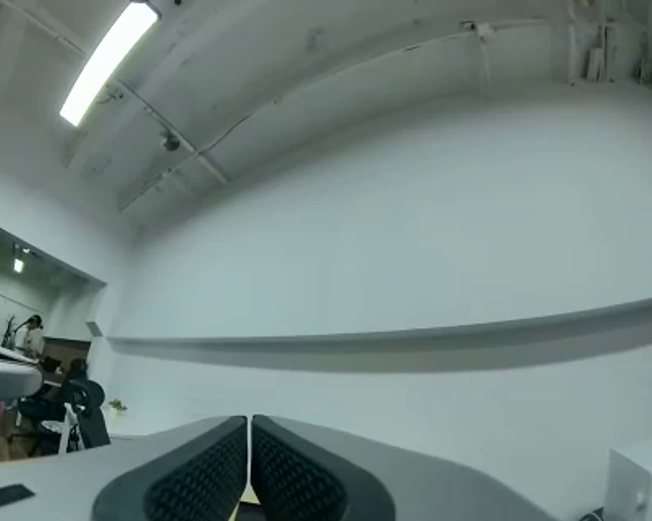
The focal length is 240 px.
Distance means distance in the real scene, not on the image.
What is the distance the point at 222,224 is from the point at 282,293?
3.371ft

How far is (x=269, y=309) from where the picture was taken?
1317 mm

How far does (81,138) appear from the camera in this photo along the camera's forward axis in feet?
5.511

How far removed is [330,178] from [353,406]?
4.492ft

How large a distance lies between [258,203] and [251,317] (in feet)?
3.205

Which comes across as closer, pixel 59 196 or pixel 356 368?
pixel 356 368

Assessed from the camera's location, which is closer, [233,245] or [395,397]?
[395,397]

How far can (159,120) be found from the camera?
5.317 feet

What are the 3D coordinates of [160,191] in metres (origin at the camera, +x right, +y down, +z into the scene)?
(-1.818, -0.858, 2.360)

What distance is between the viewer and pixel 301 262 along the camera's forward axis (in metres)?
1.401

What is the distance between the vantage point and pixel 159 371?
160.5 cm

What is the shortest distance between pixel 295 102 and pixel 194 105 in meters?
0.904

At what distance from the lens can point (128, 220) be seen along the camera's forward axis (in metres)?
2.716

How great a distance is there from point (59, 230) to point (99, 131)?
1265 mm

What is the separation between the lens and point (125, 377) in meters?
1.744

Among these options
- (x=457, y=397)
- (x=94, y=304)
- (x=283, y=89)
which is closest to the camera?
(x=457, y=397)

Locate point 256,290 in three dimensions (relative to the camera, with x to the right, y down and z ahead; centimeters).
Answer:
(-41.3, 17.8, 142.8)

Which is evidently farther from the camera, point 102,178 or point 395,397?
point 102,178

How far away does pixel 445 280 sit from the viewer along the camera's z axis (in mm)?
1052

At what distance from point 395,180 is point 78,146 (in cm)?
314.4

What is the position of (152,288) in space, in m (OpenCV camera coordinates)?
(-1.679, 0.246, 1.990)

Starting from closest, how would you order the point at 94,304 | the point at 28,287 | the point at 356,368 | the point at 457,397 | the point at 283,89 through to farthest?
the point at 457,397 < the point at 356,368 < the point at 283,89 < the point at 94,304 < the point at 28,287

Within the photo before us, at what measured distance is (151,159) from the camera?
2180 millimetres
